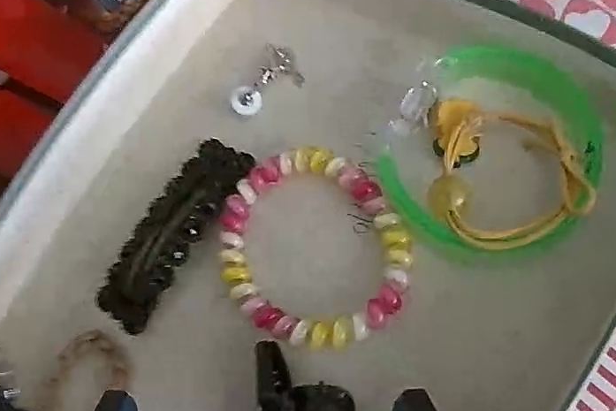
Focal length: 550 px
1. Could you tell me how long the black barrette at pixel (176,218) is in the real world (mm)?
78 mm
